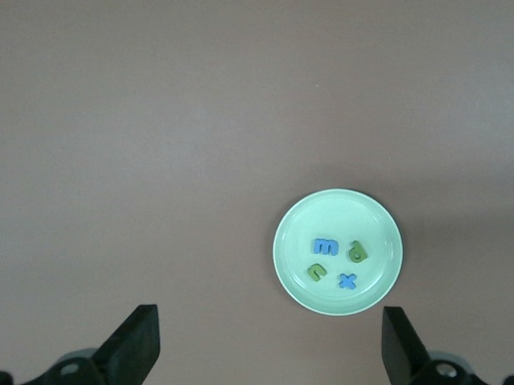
Is the green plate at pixel (337, 239) small enough across to fit a 90 mm opening?
No
